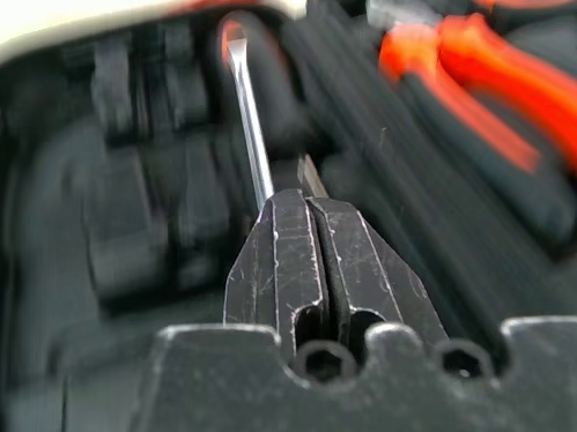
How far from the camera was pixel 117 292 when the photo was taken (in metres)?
0.124

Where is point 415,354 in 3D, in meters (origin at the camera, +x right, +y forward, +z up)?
(0.014, 0.050, -0.015)

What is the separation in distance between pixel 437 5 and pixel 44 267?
190mm

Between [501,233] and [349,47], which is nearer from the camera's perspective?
[501,233]

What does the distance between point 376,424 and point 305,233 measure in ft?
0.123

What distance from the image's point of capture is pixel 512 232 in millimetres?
116

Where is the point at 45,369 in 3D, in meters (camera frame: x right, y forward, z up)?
(-0.065, 0.121, -0.041)

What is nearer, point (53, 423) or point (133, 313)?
point (53, 423)

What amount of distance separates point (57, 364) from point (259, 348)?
0.096m

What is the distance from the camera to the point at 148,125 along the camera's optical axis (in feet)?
0.591

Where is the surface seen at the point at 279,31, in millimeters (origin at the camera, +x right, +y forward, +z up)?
(-4, 196, 80)

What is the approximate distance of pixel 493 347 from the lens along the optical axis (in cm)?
8.7

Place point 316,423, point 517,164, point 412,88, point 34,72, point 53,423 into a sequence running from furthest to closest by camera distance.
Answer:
point 34,72 → point 412,88 → point 517,164 → point 53,423 → point 316,423

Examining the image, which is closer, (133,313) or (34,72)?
(133,313)

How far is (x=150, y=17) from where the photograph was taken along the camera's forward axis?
0.204 metres

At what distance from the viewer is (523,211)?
0.121 metres

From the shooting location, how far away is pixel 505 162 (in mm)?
127

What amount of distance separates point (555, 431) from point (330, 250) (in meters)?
0.038

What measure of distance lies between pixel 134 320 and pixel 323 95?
9.7 centimetres

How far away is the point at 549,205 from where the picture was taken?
11.9 cm

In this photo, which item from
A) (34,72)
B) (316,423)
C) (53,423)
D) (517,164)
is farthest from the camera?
(34,72)

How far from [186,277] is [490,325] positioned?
0.251ft

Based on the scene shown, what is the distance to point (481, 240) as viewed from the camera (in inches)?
4.49
